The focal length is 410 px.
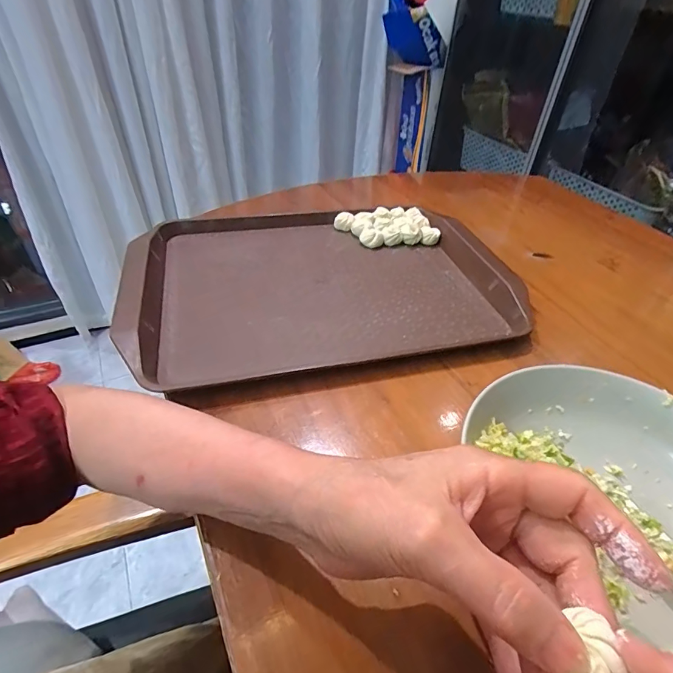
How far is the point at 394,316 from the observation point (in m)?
0.443

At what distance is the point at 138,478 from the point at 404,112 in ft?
5.503

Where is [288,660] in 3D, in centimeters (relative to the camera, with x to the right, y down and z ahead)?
(-2.6, 17.3, 22.1)

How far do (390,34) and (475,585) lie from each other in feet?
6.166

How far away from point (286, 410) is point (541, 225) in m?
0.511

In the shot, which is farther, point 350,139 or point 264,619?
point 350,139

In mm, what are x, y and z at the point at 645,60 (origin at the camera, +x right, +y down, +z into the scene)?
(794, -710, 1064)

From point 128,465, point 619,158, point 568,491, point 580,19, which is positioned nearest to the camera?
point 568,491

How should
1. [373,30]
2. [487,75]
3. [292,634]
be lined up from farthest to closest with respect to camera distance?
[373,30]
[487,75]
[292,634]

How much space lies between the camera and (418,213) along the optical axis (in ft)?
1.999

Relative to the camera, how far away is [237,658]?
0.220 m

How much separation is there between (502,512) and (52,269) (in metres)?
1.664

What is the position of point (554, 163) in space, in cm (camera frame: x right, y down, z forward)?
(63.3, -50.3, 120.1)

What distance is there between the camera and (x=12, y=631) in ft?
1.557

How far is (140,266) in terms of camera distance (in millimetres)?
447

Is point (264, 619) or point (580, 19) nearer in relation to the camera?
point (264, 619)

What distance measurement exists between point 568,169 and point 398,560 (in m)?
1.369

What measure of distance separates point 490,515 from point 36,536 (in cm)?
45.1

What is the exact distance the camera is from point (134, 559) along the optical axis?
3.337 feet

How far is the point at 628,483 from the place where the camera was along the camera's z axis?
0.301 m

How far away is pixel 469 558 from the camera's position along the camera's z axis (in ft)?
0.478

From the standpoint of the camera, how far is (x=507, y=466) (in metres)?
0.180

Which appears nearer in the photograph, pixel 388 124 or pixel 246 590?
pixel 246 590
